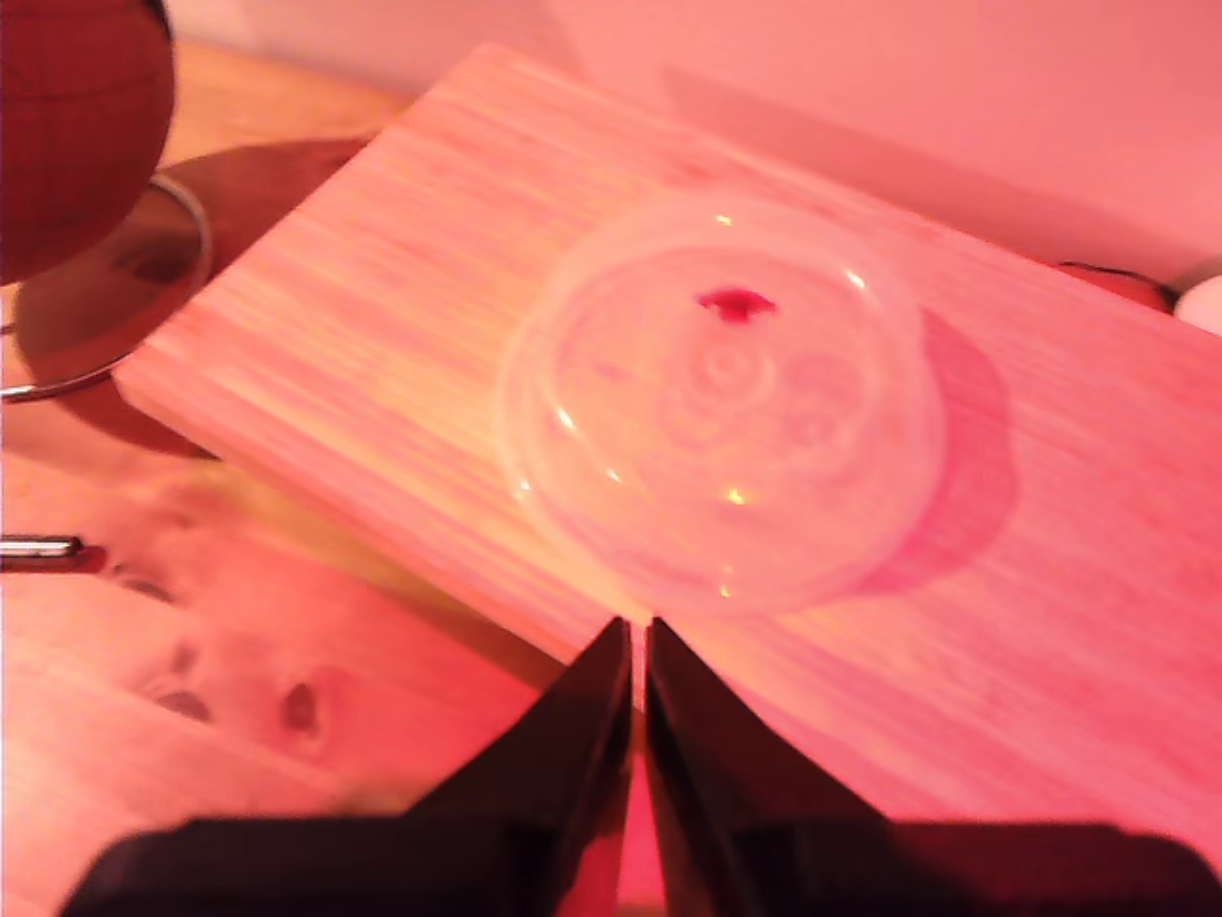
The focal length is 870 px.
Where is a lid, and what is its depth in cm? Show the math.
Location: (722, 402)
Opposite edges: (499, 404), (942, 404)
Span in pixels = 942 − 499 = 443 px
Physical span ≈ 18.7 cm
Depth = focal length × physical span ÷ span in pixels = 870 × 18.7 ÷ 443 = 36.7 cm
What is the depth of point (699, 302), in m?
0.383
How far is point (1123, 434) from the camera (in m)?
0.369
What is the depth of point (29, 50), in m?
0.388
